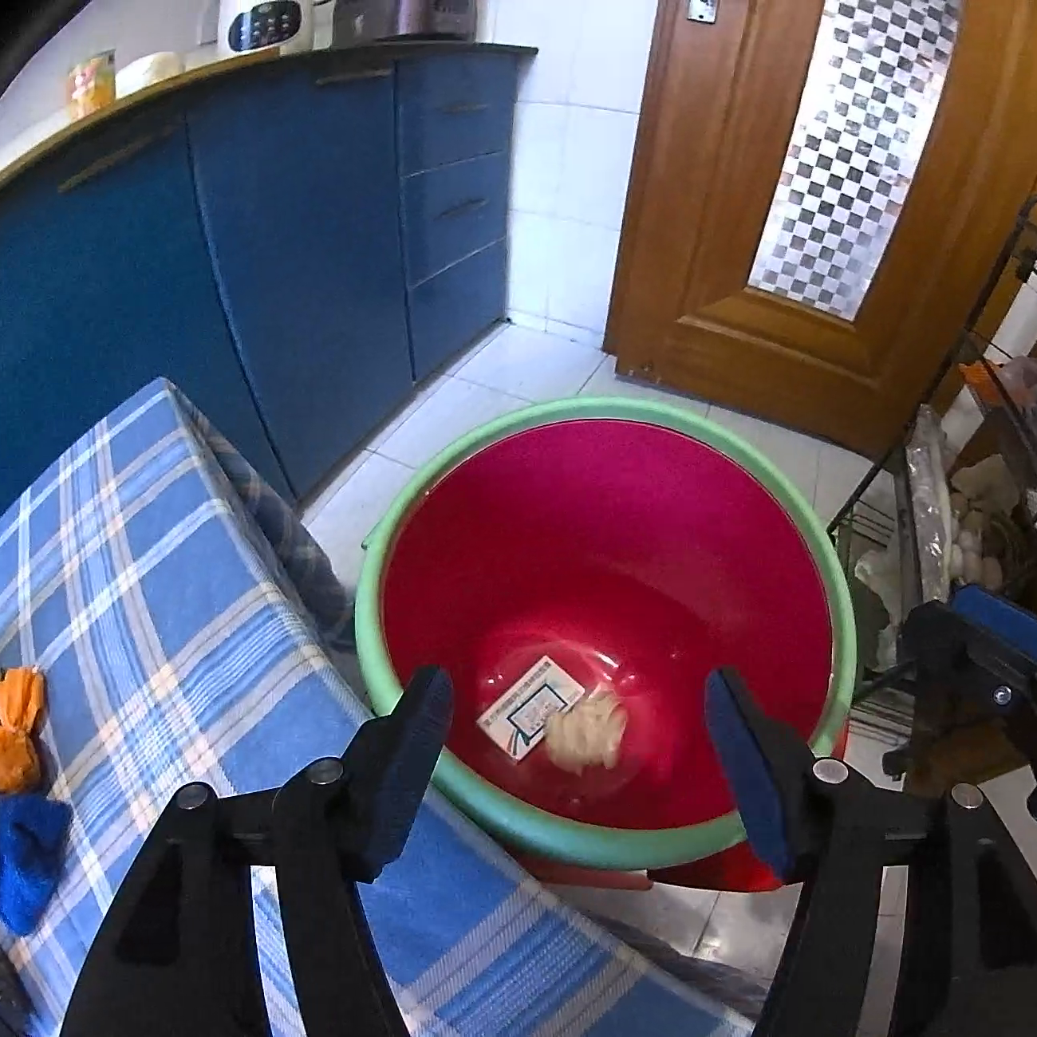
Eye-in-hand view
required jaw opening for the teal-and-white box:
4.1 centimetres
Euclidean the teal-and-white box @ column 530, row 709–the wooden door @ column 818, row 199:
97.3 centimetres
closest between the wooden door and the crumpled yellowish paper wad:
the crumpled yellowish paper wad
